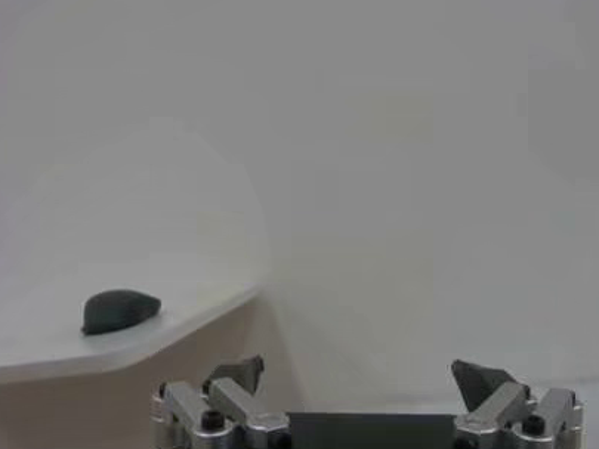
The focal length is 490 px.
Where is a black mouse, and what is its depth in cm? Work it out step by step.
Pixel: (117, 309)
Endpoints: (85, 315), (160, 303)
Apparent size = √((160 - 85)² + (315 - 303)²) = 76 px
True size ≈ 8.1 cm
Depth = focal length × true size / apparent size = 490 × 8.1 / 76 = 52.2 cm
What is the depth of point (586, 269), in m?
0.662
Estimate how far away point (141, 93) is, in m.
0.715
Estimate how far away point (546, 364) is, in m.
0.686
